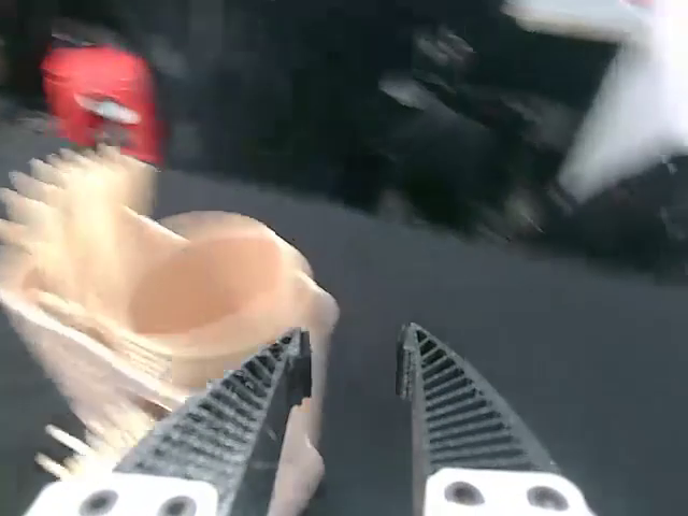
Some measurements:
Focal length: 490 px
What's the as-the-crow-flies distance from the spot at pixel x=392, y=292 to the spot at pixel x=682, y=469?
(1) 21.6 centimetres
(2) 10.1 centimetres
1

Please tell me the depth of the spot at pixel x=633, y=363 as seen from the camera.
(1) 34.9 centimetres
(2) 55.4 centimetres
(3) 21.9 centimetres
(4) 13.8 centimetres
1

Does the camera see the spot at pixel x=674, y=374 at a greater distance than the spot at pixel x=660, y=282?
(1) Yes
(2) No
2

